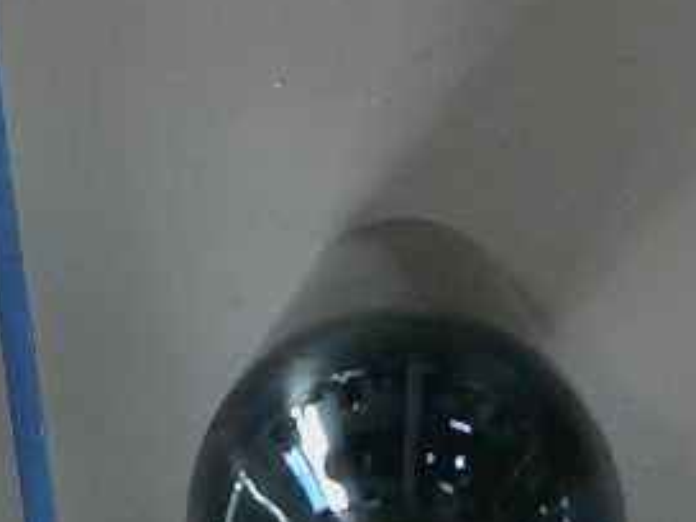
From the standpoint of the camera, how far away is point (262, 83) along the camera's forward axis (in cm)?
33.8

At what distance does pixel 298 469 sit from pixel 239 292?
0.544ft

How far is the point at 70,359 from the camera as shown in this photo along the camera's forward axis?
1.169 feet

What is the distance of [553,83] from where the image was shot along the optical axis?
13.08 inches

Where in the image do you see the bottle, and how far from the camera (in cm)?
(403, 497), 17.8 cm

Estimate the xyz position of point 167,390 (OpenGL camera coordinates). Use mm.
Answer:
(-54, -38, -356)

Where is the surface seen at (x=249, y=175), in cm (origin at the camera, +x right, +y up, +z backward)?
(-2.9, 2.5, -34.3)

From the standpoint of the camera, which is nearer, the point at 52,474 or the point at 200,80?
the point at 200,80

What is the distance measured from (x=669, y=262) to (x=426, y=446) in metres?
0.178

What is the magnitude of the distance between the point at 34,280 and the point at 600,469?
0.685 ft

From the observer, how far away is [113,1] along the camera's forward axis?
337 millimetres

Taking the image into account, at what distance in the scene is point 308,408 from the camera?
0.622 feet

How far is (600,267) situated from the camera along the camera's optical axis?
34.0 centimetres

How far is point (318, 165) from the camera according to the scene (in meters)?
0.341

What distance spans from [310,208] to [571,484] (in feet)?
0.558

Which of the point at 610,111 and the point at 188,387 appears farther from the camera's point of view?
the point at 188,387

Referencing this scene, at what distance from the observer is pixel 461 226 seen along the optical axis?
34.1 centimetres
